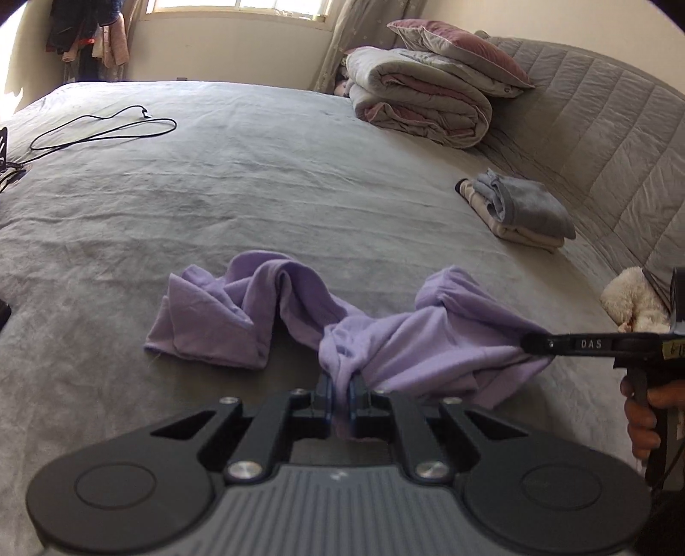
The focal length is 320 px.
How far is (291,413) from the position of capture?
0.312ft

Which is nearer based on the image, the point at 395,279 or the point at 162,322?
the point at 162,322

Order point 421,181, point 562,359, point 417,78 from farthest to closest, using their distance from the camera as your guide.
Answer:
1. point 417,78
2. point 421,181
3. point 562,359

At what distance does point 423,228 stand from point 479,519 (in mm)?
446

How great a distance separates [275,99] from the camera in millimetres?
943

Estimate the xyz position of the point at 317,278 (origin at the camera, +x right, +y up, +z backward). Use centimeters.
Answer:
(-1.4, 1.6, -21.9)

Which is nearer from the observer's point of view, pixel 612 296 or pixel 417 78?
pixel 612 296

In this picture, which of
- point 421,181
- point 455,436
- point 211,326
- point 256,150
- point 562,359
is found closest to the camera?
point 455,436

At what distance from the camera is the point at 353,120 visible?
91.2 cm

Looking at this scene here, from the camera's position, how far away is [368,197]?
482 millimetres

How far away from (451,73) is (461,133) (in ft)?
0.762

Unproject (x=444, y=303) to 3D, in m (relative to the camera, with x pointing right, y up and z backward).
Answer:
(0.085, -0.002, -0.248)

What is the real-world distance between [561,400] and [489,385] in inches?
5.57

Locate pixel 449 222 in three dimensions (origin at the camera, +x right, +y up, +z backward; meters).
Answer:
(0.184, 0.130, -0.495)

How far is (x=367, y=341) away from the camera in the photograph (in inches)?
7.19

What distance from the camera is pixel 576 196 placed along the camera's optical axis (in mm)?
732

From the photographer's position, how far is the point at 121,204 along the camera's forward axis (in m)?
0.317

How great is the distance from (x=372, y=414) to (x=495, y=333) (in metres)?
0.183

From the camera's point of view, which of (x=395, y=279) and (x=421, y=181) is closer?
(x=395, y=279)

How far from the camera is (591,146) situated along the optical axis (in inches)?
26.29

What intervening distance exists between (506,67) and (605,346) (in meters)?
1.168

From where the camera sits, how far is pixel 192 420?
0.080 m

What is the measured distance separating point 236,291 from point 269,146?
0.439m
